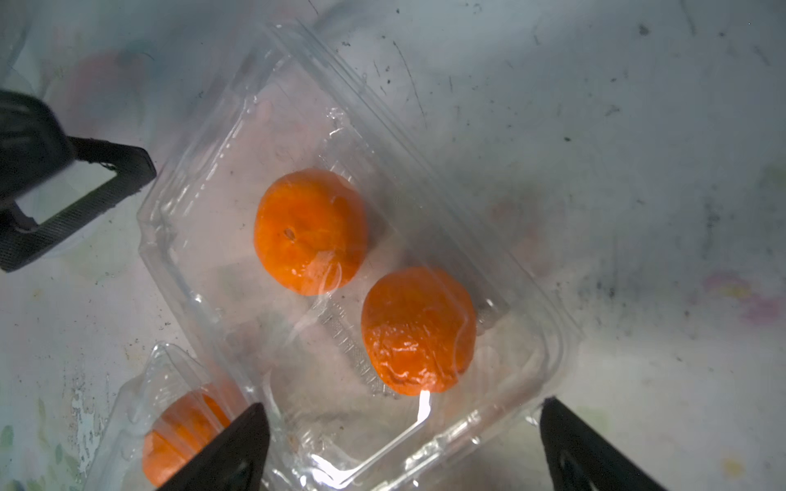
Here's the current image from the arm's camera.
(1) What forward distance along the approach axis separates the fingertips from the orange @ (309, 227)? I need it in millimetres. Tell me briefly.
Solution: Approximately 62 mm.
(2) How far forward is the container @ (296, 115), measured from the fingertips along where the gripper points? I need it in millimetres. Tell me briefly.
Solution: 146 mm from the fingertips.
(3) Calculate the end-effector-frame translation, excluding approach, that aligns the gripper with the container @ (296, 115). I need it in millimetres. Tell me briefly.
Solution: Just 71 mm to the left and 83 mm up.
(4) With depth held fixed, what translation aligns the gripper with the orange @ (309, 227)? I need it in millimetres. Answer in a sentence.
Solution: You'd go 43 mm to the left and 39 mm up.
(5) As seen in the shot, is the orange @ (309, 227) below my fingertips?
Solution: No.
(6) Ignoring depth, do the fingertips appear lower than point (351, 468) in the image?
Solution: No.
